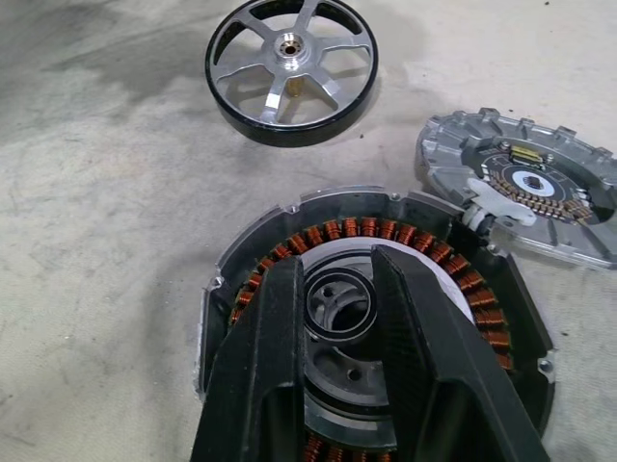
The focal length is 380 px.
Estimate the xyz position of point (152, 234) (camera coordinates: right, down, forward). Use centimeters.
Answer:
(-6.5, 0.1, 16.5)

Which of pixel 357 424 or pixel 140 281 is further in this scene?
pixel 140 281

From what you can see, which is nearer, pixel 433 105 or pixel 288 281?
pixel 288 281

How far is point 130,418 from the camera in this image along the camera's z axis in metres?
0.123

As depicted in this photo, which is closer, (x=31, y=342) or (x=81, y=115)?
(x=31, y=342)

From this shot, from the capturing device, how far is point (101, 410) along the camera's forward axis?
0.412 feet

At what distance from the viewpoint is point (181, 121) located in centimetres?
20.4

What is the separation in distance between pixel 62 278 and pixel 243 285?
0.089m

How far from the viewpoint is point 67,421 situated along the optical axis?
125 millimetres

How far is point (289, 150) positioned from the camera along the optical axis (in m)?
0.186

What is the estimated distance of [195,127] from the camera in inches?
7.90

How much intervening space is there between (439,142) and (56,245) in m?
0.171

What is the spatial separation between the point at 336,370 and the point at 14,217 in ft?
0.566

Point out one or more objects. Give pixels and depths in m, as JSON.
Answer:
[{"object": "lid", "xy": [520, 184], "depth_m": 0.149}, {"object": "rotor", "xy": [291, 69], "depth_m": 0.189}]

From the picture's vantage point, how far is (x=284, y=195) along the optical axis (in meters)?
0.172

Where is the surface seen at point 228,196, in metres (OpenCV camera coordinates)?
(-0.034, -0.016, 0.173)

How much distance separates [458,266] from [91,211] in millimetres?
159

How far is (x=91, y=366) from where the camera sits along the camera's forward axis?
0.442ft
